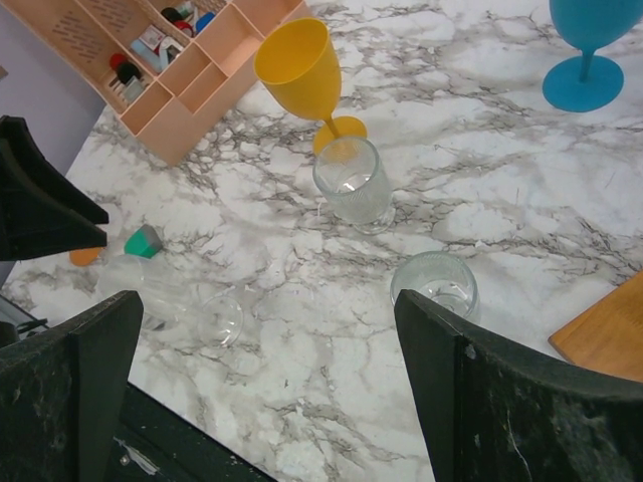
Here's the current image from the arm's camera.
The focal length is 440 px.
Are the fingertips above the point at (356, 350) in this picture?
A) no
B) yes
B
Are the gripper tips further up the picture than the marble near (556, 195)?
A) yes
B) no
B
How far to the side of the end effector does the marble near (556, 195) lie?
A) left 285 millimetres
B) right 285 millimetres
B
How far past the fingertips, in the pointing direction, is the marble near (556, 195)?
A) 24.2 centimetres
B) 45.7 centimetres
A
